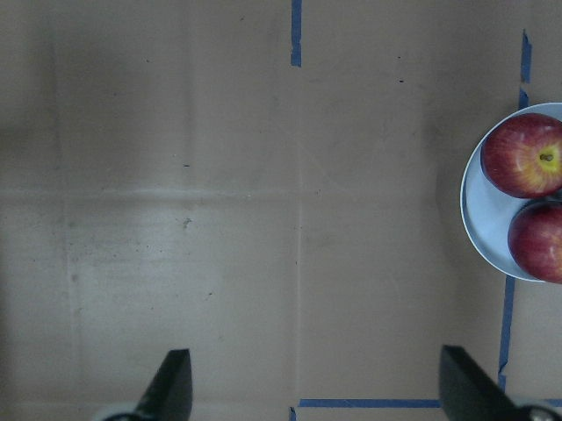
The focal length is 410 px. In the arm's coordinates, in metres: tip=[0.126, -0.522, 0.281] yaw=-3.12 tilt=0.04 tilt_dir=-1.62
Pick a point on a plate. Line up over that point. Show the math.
Plate: pixel (488, 210)
Where the gripper would land: (295, 249)
Error right in the picture ≈ 0.202 m
Error up in the picture ≈ 0.040 m
Picture right, in the arm's axes = (cos(yaw), sin(yaw)) = (cos(-3.12), sin(-3.12)) = (-1.000, -0.022)
Picture up, in the arm's axes = (-sin(yaw), cos(yaw)) = (0.022, -1.000)
Move = error right × picture right + error up × picture up = 0.202 × (-1.000, -0.022) + 0.040 × (0.022, -1.000) = (-0.201, -0.044) m
Goal = tip + move = (0.126, -0.522) + (-0.201, -0.044) = (-0.075, -0.566) m
Length of the move = √((-0.201)² + (-0.044)²) = 0.206 m
Lined up already (within 0.02 m)? 0.206 ≥ 0.02, so no
